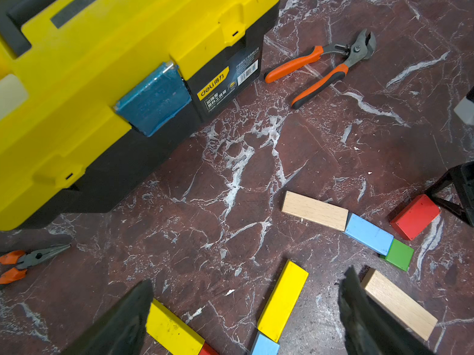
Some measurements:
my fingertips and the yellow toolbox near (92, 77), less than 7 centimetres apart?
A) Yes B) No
B)
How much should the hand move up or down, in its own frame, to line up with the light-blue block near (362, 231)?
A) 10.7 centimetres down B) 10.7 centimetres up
A)
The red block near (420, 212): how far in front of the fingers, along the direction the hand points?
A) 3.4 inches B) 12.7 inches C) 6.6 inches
C)
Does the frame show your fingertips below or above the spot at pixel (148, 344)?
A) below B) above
B)
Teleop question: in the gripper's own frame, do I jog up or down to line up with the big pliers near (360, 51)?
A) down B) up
B)
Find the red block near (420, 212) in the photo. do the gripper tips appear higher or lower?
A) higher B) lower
B)
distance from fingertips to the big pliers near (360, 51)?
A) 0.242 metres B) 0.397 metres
B)
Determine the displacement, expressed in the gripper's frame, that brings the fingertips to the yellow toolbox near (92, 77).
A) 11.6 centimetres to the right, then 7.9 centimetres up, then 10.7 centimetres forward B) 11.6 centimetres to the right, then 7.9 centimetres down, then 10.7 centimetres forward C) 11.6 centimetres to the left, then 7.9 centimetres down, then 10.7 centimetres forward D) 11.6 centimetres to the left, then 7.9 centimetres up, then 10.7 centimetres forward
D)
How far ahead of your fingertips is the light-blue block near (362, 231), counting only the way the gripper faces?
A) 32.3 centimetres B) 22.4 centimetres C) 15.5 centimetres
C)
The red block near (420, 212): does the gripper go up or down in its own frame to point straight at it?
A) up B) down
B)
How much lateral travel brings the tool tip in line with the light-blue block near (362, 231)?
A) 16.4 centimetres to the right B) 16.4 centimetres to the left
A)
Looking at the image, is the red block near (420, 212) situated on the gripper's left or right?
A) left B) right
B)
